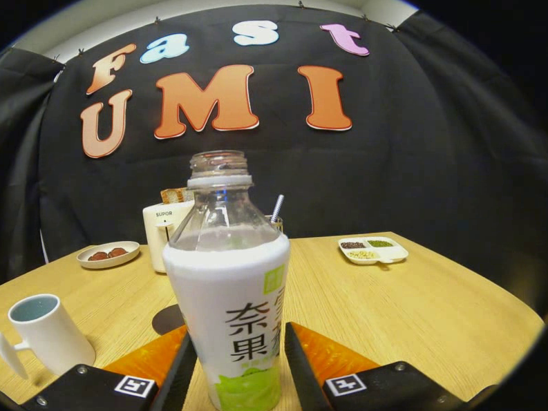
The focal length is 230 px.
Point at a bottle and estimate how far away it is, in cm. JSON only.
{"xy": [229, 300], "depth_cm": 8.9}
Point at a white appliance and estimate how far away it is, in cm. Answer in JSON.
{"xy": [162, 234], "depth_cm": 43.8}
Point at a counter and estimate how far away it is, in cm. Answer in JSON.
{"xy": [416, 316], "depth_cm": 23.2}
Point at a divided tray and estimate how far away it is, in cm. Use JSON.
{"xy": [374, 249], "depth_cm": 43.7}
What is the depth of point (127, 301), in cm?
33.8
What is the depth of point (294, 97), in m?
0.574
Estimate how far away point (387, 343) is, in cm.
20.4
